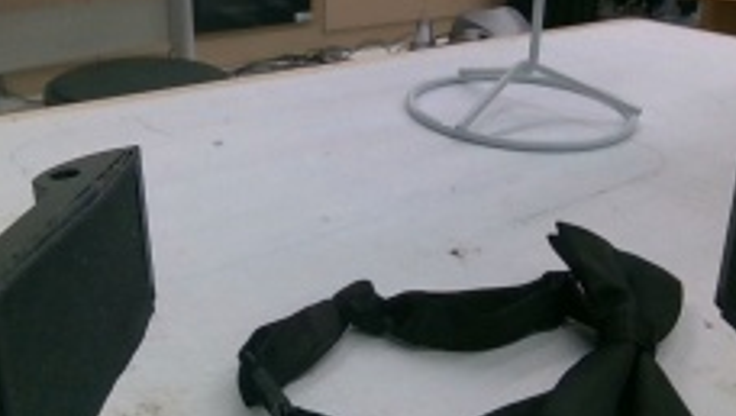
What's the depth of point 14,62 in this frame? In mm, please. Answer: 1714
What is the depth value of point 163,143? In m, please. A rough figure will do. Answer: 0.36
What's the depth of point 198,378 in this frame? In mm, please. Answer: 204
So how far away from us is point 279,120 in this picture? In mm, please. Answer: 398
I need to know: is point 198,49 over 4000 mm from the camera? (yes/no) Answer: No
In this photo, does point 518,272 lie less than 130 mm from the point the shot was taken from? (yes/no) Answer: No
